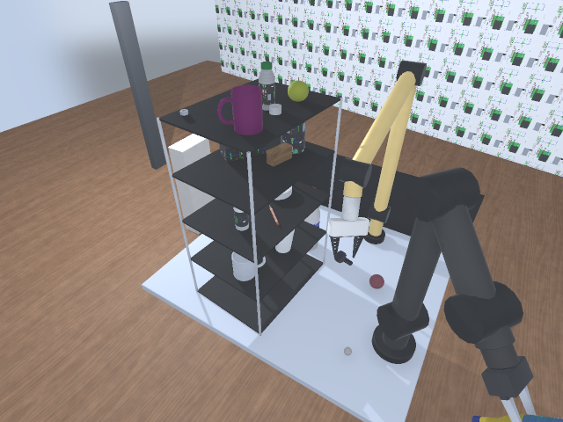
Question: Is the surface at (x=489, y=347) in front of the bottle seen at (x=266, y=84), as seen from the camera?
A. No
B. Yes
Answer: B

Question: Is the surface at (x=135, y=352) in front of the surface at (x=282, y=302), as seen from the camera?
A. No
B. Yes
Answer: A

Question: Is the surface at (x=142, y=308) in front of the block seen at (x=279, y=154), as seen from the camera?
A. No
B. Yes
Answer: A

